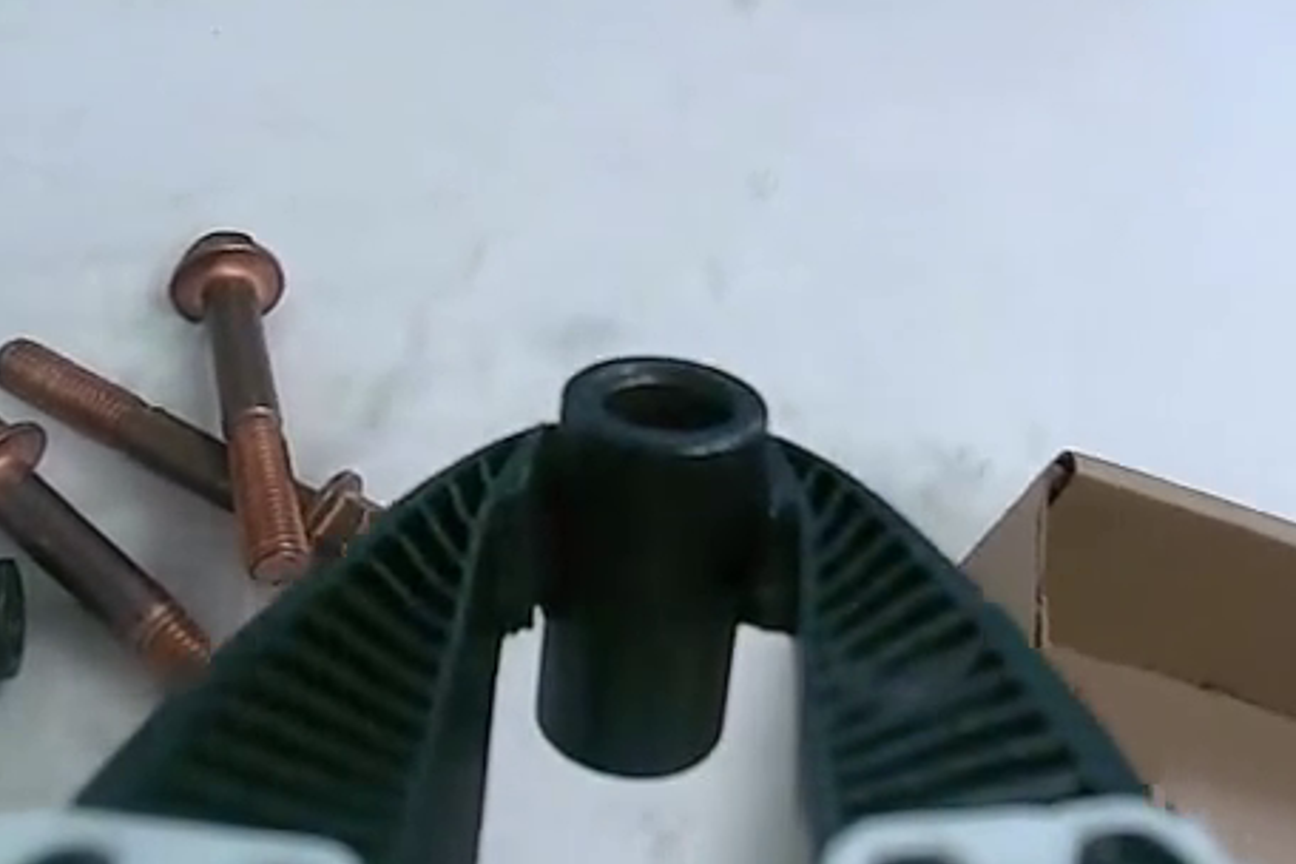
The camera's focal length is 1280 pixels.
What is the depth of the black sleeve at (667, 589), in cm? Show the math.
True size ≈ 4.2 cm
Endpoints: (667, 359), (667, 774)
Apparent size = 774 - 359 = 415 px
Depth = focal length × true size / apparent size = 1280 × 4.2 / 415 = 13.0 cm
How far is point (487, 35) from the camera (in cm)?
33.8
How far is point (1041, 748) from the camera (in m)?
0.088
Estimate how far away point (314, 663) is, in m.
0.096
